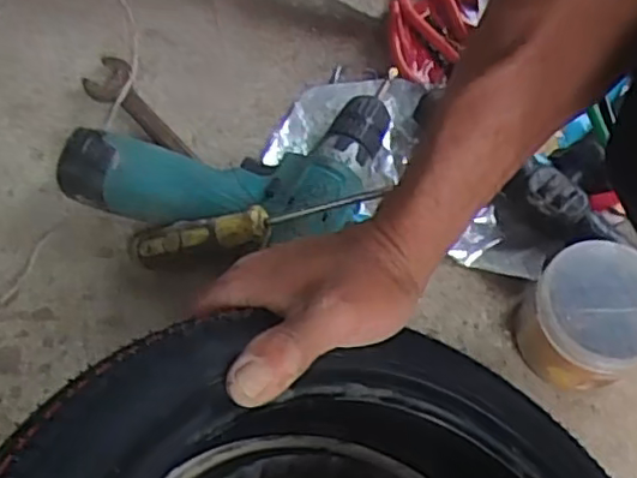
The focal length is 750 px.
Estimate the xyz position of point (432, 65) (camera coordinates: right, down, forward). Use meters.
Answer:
(0.095, -0.144, 0.624)

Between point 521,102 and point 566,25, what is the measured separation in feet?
0.13

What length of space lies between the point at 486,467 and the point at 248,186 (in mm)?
246

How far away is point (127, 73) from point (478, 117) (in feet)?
1.12

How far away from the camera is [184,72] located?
1.994ft

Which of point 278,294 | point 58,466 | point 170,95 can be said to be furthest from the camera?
point 170,95

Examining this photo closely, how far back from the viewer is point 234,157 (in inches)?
23.06

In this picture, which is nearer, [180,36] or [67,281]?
[67,281]

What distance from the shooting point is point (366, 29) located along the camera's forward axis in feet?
2.08

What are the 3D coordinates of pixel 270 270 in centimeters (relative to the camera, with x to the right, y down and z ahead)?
(-2.4, 1.6, 37.6)

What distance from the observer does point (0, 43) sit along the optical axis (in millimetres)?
624

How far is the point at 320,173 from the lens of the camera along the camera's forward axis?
52.0 cm

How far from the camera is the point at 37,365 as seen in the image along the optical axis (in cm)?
50.9

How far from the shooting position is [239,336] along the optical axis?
0.34 m

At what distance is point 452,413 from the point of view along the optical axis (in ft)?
1.24

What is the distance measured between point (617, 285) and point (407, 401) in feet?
0.60

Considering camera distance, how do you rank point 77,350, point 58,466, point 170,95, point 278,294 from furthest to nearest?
1. point 170,95
2. point 77,350
3. point 278,294
4. point 58,466

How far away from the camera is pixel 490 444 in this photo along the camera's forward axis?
14.93 inches

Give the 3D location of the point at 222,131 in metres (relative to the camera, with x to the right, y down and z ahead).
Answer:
(-0.075, -0.084, 0.590)

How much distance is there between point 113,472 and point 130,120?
0.36 m

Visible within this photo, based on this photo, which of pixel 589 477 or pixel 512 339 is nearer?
pixel 589 477

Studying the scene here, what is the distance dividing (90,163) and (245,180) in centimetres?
10.7

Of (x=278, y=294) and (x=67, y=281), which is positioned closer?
(x=278, y=294)
